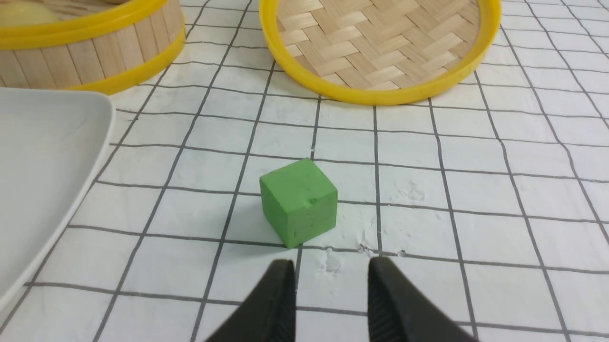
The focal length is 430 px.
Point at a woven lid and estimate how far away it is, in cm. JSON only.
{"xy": [373, 44], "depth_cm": 41.2}
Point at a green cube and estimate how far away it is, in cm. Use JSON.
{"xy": [299, 191], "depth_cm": 24.5}
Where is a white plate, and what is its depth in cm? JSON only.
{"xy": [55, 122], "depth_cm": 32.7}
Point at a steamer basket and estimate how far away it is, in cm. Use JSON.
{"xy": [98, 51], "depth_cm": 34.5}
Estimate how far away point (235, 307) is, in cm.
23.1
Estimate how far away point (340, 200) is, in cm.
29.0
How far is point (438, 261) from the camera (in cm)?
25.7
